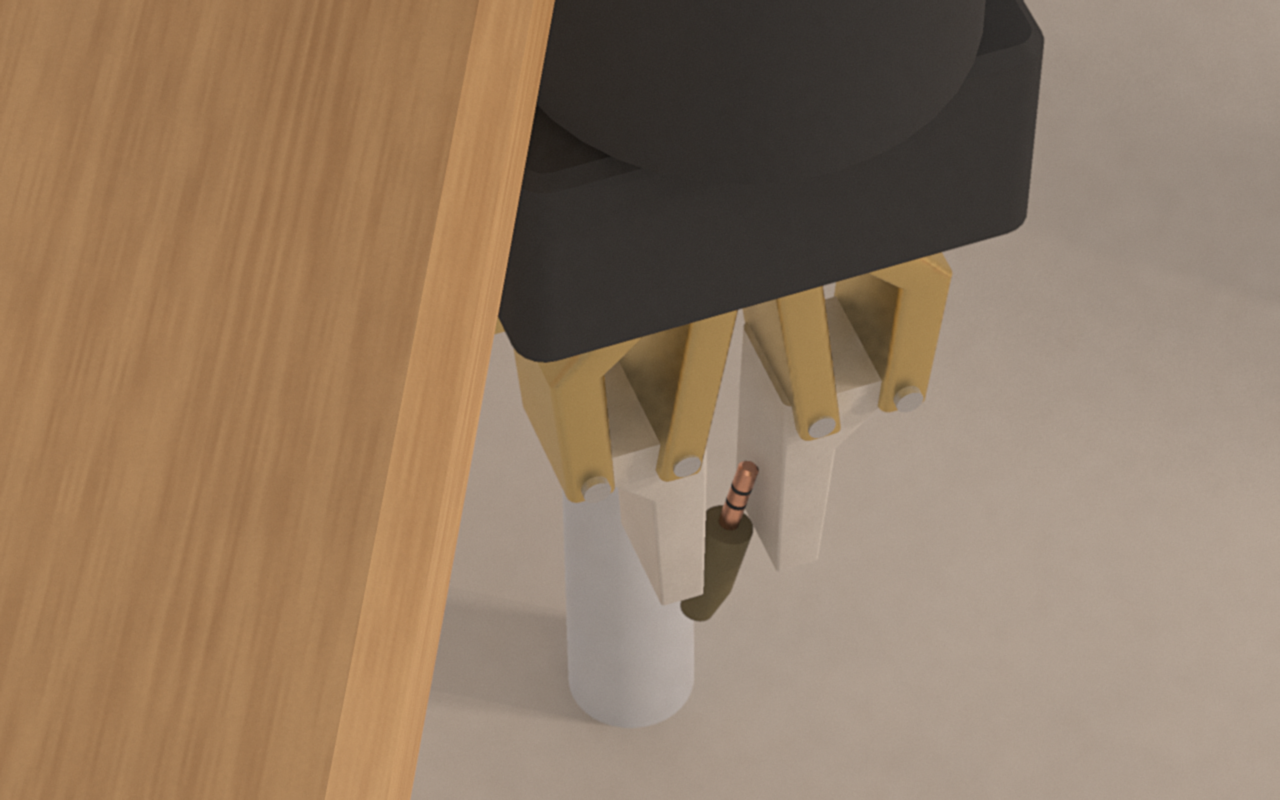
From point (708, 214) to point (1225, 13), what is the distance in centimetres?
55.6

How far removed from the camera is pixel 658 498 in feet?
2.718

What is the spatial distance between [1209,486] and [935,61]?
0.476m

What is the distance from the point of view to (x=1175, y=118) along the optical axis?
50.20 inches

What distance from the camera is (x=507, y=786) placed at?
115.0 centimetres

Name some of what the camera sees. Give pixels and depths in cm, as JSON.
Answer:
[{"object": "plug", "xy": [724, 545], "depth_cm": 85.4}]

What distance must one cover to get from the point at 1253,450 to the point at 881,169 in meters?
0.454

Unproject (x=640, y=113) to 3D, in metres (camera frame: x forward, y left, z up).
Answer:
(0.734, 0.000, 0.040)

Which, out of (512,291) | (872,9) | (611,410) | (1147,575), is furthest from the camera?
(1147,575)

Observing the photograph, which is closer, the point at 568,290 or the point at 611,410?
the point at 568,290

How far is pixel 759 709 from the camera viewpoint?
1.163 m

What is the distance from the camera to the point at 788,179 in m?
0.741

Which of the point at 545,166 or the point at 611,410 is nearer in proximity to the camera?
the point at 545,166

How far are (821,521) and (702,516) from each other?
2.3 cm

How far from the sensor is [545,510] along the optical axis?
119.9 centimetres

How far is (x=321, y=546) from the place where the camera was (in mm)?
609

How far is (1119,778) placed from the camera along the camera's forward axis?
1.150 metres

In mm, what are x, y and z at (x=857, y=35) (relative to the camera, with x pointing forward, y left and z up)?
(722, -30, 50)
